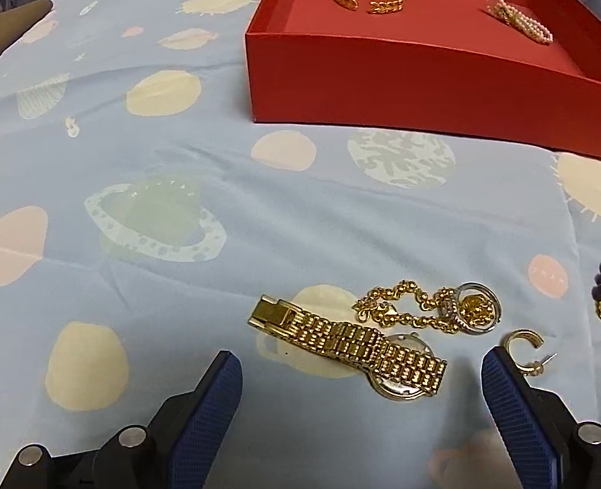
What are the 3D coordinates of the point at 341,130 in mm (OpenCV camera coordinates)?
(19, -55, 183)

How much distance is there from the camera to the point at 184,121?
18.9 centimetres

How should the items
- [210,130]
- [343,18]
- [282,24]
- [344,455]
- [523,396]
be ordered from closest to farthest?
[523,396] → [344,455] → [210,130] → [282,24] → [343,18]

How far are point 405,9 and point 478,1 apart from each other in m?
0.09

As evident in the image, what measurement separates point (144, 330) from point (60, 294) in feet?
0.14

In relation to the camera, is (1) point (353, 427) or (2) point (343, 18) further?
(2) point (343, 18)

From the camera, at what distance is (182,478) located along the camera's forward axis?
0.07 metres

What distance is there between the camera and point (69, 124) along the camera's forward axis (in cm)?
19.5

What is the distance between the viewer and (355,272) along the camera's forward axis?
141 mm

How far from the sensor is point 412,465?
0.10 metres

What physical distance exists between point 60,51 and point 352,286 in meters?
0.30

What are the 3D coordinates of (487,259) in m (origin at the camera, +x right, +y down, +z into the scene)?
(0.074, 0.006, 0.143)

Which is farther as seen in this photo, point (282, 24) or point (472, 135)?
point (282, 24)

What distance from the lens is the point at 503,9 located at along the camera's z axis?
0.857ft

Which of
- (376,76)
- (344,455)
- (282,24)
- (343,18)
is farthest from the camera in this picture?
(343,18)

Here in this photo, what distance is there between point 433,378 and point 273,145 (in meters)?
0.12

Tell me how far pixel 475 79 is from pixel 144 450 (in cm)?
18.1

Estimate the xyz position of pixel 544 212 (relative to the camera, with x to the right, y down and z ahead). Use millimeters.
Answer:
(112, -16, 156)

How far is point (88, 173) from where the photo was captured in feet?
0.56

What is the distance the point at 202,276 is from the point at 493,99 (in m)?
0.15

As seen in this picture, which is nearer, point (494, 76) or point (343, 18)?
point (494, 76)

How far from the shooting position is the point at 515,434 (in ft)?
0.26

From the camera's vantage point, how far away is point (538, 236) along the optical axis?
0.15 m
